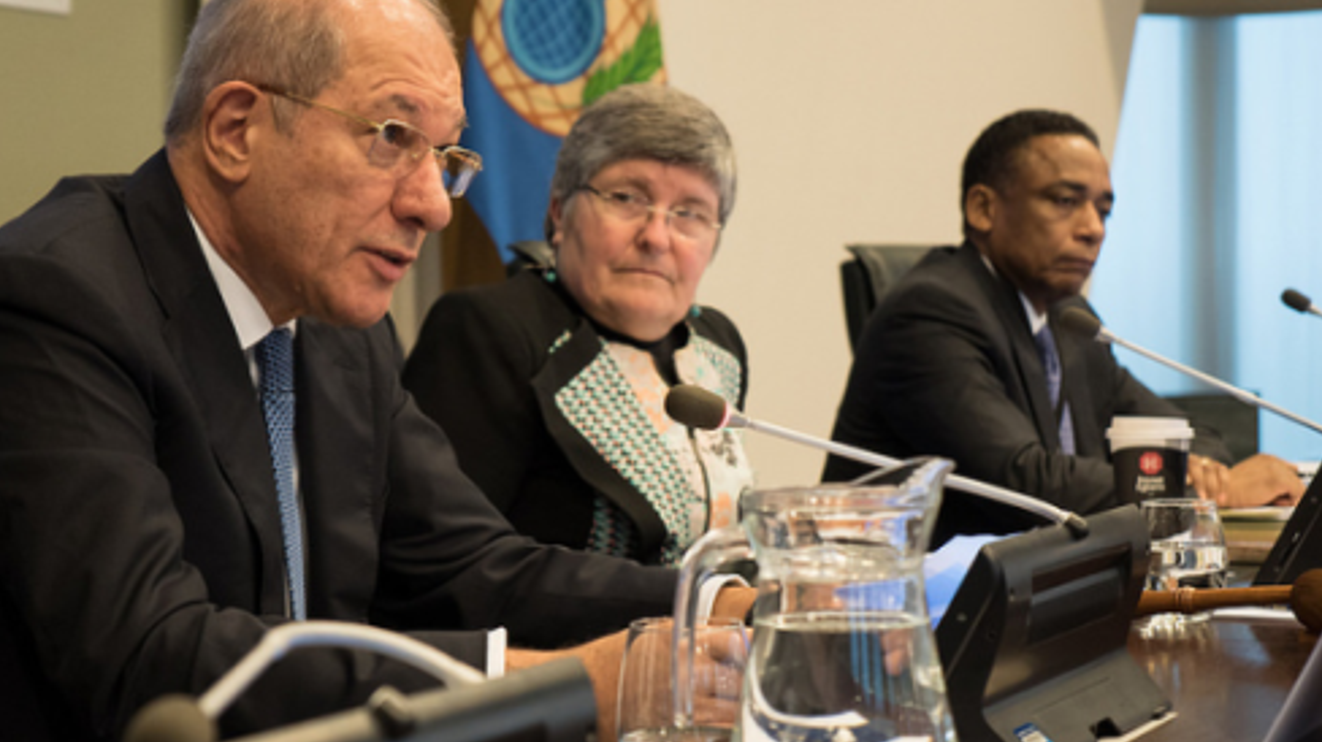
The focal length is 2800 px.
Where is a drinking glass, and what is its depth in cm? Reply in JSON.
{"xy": [656, 727], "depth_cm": 161.0}
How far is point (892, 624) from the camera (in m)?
1.445
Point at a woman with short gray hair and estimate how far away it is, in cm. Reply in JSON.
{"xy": [605, 345], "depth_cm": 292.7}
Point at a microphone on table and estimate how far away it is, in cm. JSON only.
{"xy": [719, 418], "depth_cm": 178.4}
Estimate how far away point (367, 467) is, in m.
2.179
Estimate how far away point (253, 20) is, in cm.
210.5
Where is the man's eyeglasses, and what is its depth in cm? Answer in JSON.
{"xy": [404, 147], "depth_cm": 212.3}
